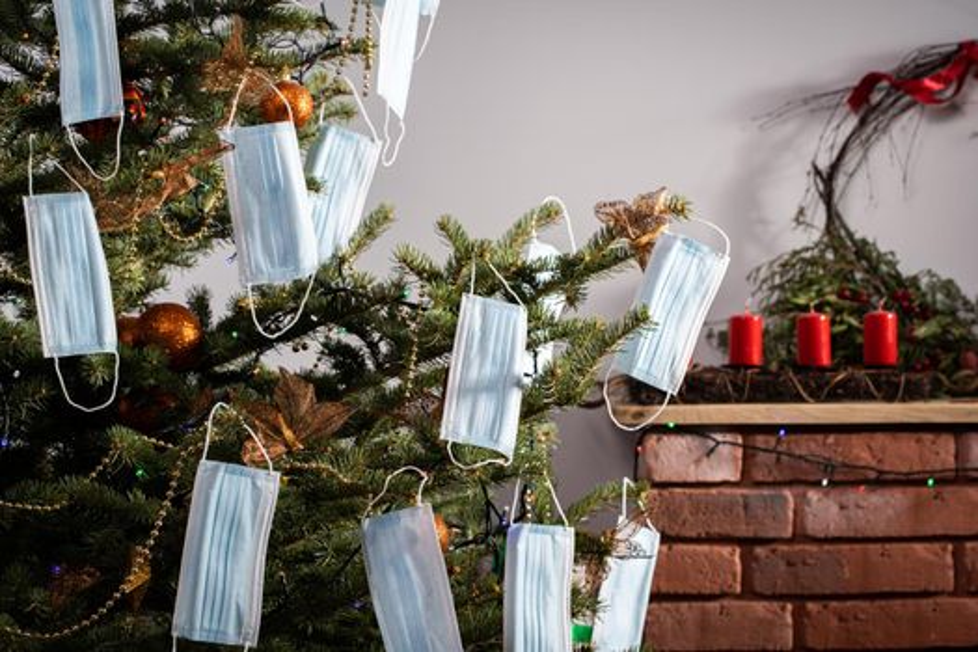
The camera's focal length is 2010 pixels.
**Before I do anything, I need to know how wide the red candle located at (880, 339) is.
A. 2 centimeters
B. 3 centimeters**
B. 3 centimeters

**Please estimate the real-world length of the red candle located at (880, 339), taking its longest visible dimension.
A. 3 centimeters
B. 6 centimeters**
B. 6 centimeters

**Using depth, how far is the red candle located at (880, 339) from the red brick located at (852, 453)?
A. 13 centimeters
B. 19 centimeters**
A. 13 centimeters

